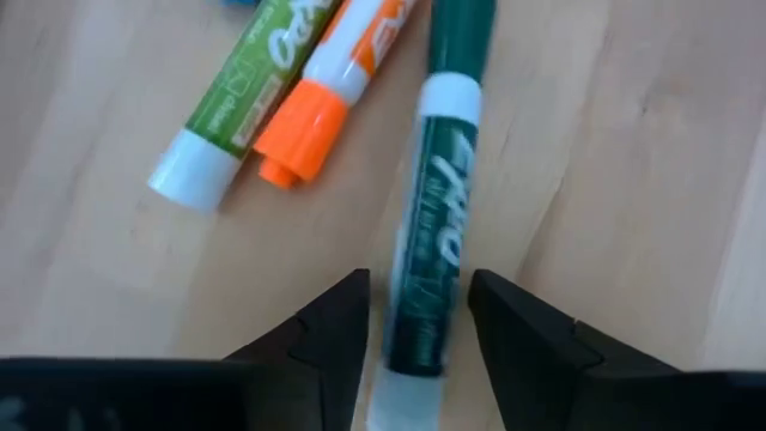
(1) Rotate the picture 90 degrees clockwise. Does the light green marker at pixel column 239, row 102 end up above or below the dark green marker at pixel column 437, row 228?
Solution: Above
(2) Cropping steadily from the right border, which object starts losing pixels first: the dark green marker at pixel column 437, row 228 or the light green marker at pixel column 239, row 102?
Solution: The dark green marker
